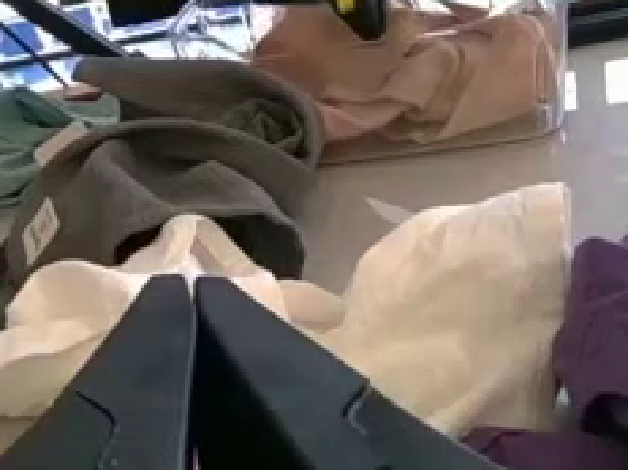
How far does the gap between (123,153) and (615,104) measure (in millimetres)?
331

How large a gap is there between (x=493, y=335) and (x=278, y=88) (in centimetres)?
23.6

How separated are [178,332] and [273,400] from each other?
0.02 meters

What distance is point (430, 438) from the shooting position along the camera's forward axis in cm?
7.1

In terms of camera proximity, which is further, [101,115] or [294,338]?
[101,115]

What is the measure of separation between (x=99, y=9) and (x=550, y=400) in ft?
3.04

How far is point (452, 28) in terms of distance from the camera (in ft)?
1.81

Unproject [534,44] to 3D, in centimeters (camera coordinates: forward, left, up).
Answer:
(55.3, -12.5, 11.3)

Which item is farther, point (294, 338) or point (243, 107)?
point (243, 107)

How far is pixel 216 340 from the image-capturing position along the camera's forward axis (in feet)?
0.29

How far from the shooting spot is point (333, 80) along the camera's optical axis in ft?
1.86

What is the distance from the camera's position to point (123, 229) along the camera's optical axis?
41.6 cm

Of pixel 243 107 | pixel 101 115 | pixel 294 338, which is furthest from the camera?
pixel 101 115

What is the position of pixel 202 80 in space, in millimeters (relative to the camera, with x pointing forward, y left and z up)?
(522, 66, 92)

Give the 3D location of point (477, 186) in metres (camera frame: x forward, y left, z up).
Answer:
(0.546, -0.091, 0.030)

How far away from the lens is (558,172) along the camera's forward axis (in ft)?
1.79

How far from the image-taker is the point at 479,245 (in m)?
0.34

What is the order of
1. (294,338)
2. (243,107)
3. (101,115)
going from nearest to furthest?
(294,338)
(243,107)
(101,115)

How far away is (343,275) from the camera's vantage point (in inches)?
18.72

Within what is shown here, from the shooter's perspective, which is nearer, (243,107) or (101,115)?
(243,107)

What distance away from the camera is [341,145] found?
0.59 metres

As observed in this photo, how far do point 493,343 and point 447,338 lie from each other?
0.054 ft
